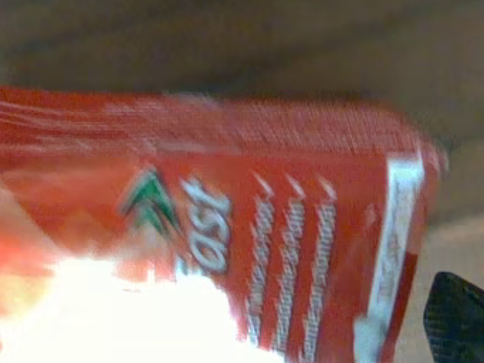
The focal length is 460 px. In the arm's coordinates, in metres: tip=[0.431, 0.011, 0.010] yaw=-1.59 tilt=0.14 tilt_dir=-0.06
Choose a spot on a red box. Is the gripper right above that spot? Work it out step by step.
Red box: at (189, 211)
Spot straight below the gripper: (196, 307)
Offset right in the image ~ -0.002 m
Offset up in the image ~ 0.028 m
Image right, in the arm's axes = (cos(yaw), sin(yaw)) = (cos(-1.59), sin(-1.59)) = (-0.019, -1.000)
Image up, in the arm's axes = (-sin(yaw), cos(yaw)) = (1.000, -0.019)
Move = offset right * image right + offset up * image up = -0.002 * (-0.019, -1.000) + 0.028 * (1.000, -0.019) = (0.028, 0.001) m
Goal = tip + move = (0.431, 0.011) + (0.028, 0.001) = (0.459, 0.012) m
Distance to move = sqrt(0.028**2 + 0.001**2) = 0.028 m
Lined up (within 0.02 m)? 0.028 >= 0.02, so no
